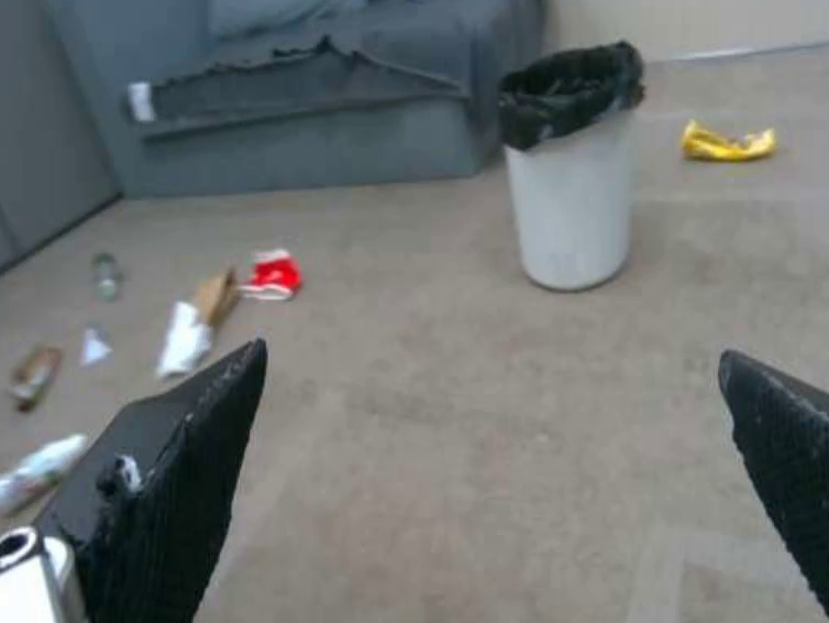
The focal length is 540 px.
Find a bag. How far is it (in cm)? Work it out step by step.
Position in the image: (597, 90)
Edges: (501, 117), (642, 63)
Apparent size = √((642 − 501)² + (117 − 63)²) = 151 px
True size ≈ 23.5 cm
Depth = focal length × true size ÷ apparent size = 540 × 23.5 ÷ 151 = 84.0 cm
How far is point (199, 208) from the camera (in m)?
1.760
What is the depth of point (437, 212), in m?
1.339
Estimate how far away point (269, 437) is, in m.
0.869
